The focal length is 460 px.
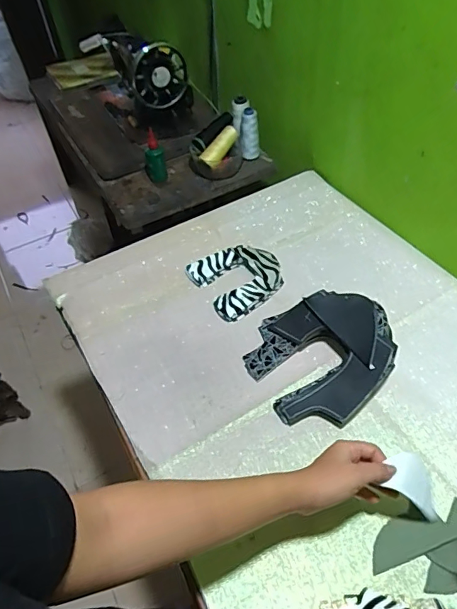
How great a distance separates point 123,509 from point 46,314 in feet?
5.10

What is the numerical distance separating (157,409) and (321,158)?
0.65 m

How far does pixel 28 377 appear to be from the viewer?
1.63 meters

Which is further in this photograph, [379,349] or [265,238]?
[265,238]

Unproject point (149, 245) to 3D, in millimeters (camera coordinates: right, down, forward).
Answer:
(-154, -115, 894)

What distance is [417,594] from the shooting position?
1.622 feet

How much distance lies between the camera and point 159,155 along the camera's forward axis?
102.5 centimetres

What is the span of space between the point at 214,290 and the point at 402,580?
0.49m

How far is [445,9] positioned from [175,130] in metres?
0.72

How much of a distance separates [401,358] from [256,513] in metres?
0.37

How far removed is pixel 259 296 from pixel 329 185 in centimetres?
37.5

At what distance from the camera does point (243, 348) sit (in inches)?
28.40

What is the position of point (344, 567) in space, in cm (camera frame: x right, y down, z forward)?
(13.0, 29.7, 51.7)

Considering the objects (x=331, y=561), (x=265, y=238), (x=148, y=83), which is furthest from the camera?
(x=148, y=83)

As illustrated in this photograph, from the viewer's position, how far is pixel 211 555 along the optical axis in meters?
0.53

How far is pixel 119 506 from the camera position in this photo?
36.8 centimetres

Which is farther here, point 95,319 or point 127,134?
point 127,134

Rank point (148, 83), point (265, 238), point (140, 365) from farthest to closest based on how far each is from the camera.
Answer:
1. point (148, 83)
2. point (265, 238)
3. point (140, 365)

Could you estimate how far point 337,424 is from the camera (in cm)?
62.1

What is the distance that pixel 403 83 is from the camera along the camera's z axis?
2.443 ft

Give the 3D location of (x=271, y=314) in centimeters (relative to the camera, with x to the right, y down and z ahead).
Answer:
(7.1, 1.7, 76.1)

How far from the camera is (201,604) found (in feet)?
1.65

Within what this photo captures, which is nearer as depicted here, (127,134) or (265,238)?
(265,238)
